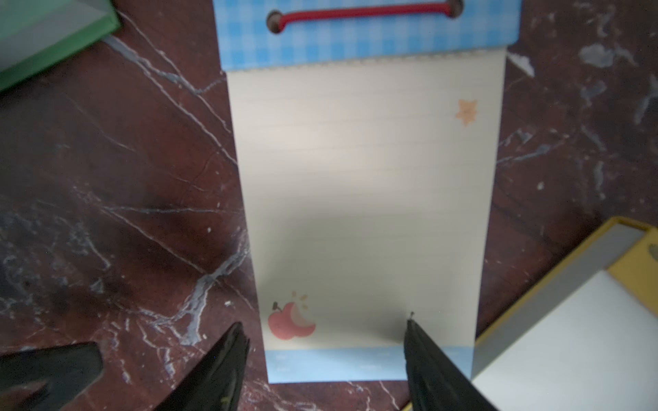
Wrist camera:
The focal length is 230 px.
[INFO] pixel x=107, y=70 camera depth: 0.093 meters
[INFO] pixel x=88, y=228 z distance from camera: 0.108 meters
[INFO] range to pixel x=52, y=234: 0.110 meters
